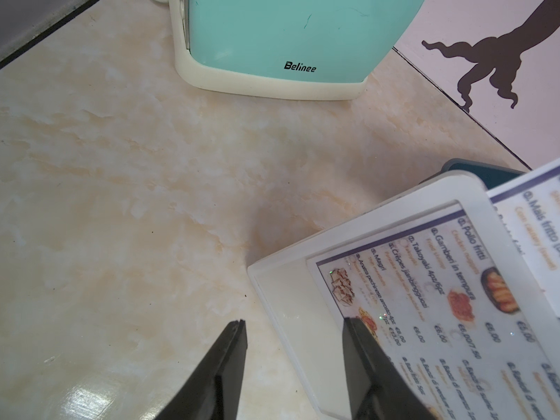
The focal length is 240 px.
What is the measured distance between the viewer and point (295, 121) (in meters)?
0.333

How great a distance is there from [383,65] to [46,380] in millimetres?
591

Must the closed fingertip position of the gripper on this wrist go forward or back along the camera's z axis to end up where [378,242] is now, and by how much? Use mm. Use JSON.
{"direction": "forward", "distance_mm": 40}

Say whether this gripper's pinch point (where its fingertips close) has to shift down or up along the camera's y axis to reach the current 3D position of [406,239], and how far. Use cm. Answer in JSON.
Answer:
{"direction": "up", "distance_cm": 3.3}

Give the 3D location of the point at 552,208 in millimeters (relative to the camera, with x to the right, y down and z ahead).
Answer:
(111, 0, 90)

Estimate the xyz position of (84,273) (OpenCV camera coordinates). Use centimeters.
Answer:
(-17.2, 5.2, 21.9)

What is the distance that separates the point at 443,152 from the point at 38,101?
584 millimetres

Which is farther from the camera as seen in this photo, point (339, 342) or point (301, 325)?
point (301, 325)

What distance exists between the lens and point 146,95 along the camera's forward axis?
0.892ft

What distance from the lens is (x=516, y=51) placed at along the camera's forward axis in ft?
1.378

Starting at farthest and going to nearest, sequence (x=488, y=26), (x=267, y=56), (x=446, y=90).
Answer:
(x=446, y=90), (x=488, y=26), (x=267, y=56)

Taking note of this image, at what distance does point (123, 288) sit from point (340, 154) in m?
0.301

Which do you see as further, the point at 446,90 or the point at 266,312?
the point at 446,90

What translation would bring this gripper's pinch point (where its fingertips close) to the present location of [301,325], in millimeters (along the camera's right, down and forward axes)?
(16, 53, 126)

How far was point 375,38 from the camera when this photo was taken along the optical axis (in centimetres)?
26.8

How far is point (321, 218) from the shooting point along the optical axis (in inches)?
12.21

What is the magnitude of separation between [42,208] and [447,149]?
591 mm

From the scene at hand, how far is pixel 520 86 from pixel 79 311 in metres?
0.789

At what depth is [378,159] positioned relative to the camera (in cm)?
37.1

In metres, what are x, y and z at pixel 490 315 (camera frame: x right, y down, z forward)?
(0.100, 0.047, 0.107)

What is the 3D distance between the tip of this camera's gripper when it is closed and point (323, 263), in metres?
0.083

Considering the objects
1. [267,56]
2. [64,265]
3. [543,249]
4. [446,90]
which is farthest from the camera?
[446,90]

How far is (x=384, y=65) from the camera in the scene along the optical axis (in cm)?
43.6

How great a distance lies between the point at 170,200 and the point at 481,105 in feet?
2.225

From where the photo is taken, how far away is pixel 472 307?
0.112 m

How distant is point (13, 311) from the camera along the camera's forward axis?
0.654ft

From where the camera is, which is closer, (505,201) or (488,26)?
(505,201)
